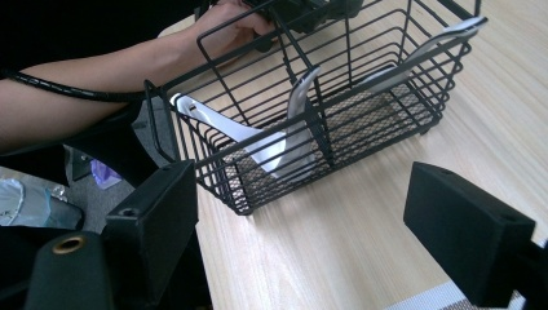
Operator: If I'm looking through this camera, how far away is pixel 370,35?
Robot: 351 millimetres.
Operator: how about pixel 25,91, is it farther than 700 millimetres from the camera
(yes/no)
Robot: No.
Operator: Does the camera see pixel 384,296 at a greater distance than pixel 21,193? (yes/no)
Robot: No.
